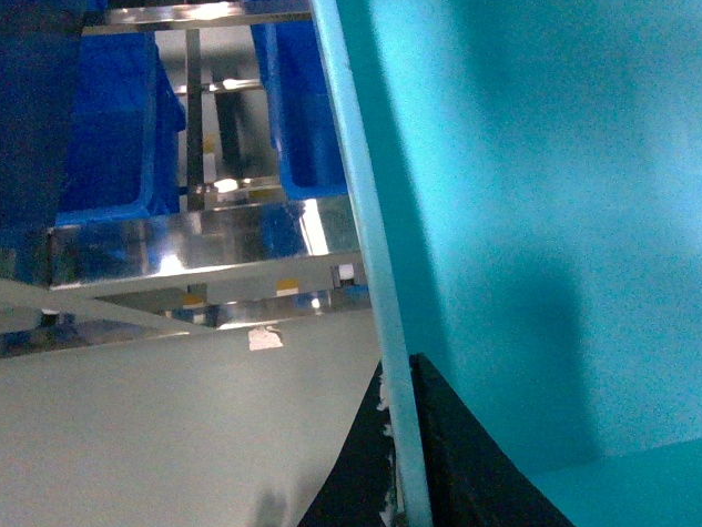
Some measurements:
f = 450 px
[request] Guess how far pixel [443, 78] is from the lens.
[reply] Roughly 0.170 meters from the viewpoint.
[request] Guess how far pixel [464, 497] is from the lens.
[reply] Roughly 0.065 meters from the viewpoint.
[request] Guess how far pixel [474, 252] is from the lens.
[reply] Roughly 0.164 meters from the viewpoint.
[request] Guess how far pixel [439, 378] is from the lens.
[reply] Roughly 0.085 meters from the viewpoint.
[request] Guess how far pixel [500, 403] is from the lens.
[reply] Roughly 0.159 meters from the viewpoint.
[request] Guess how far pixel [456, 47] is from the lens.
[reply] Roughly 0.171 meters from the viewpoint.
[request] In this picture, how far from the camera is pixel [235, 120]?
[reply] Roughly 0.902 meters.
